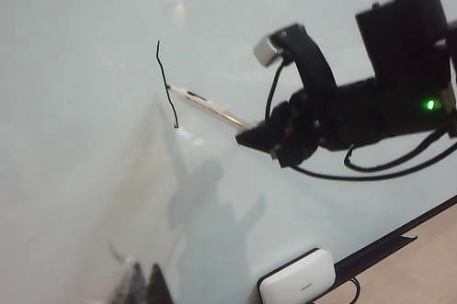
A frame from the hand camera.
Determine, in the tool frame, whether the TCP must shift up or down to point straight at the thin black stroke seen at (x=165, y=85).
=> down
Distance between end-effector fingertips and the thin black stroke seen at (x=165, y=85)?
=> 450 mm
